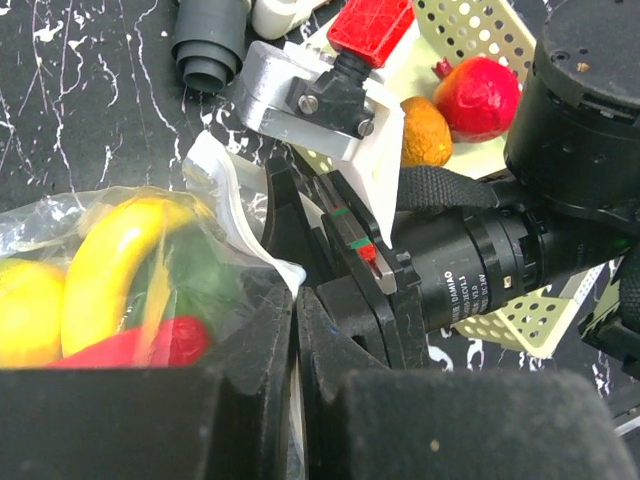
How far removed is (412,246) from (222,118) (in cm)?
22.9

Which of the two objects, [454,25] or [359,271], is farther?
[454,25]

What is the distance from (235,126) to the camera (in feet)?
1.142

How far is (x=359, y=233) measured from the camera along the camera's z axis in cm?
14.8

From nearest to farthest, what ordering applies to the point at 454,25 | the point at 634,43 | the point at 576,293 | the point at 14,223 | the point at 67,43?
the point at 634,43, the point at 14,223, the point at 67,43, the point at 576,293, the point at 454,25

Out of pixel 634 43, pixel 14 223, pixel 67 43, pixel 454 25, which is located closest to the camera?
pixel 634 43

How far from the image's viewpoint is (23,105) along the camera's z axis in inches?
11.34

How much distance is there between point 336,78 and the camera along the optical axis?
0.125 m

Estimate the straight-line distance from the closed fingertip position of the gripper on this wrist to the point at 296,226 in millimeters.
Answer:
53

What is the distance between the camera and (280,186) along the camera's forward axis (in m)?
0.199

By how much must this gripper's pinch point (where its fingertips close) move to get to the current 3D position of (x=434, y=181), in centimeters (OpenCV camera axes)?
(5.6, -4.3, 3.2)

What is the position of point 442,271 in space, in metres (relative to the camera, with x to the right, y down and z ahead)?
(0.048, 0.012, 0.172)

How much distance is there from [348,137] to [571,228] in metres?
0.102

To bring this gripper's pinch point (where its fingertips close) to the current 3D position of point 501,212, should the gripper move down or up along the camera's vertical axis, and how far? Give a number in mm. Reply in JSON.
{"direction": "up", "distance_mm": 30}

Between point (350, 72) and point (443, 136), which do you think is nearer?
point (350, 72)

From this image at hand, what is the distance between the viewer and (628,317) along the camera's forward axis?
162 mm

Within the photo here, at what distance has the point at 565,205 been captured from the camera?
0.514ft

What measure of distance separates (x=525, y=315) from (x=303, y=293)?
0.311 m

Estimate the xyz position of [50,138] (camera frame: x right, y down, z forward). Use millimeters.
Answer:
(-189, -71, 292)

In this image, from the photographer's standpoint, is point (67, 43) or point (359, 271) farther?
point (67, 43)

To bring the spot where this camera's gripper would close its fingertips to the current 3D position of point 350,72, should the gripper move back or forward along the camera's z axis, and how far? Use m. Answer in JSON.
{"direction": "back", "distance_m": 0.025}

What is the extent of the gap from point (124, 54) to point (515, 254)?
1.003 feet

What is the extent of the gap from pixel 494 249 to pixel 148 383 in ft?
0.538

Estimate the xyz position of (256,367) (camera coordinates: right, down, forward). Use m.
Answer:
(-0.012, 0.023, 0.078)

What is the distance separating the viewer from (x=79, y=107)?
0.303m

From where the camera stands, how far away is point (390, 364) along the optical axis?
12.9 cm

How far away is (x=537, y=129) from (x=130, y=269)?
21.1 cm
